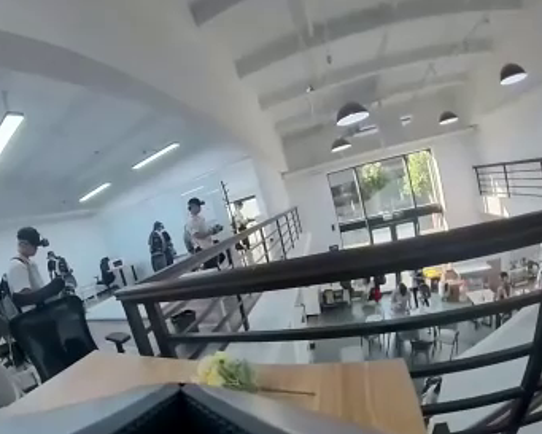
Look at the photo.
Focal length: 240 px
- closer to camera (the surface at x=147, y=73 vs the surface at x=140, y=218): the surface at x=147, y=73
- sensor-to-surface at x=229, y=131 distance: 2.74 m
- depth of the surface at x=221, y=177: 5.19 m
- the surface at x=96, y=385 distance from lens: 0.52 m
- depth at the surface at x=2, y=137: 1.38 m
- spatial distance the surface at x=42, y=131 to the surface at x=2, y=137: 1.63 m
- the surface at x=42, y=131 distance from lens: 2.60 m
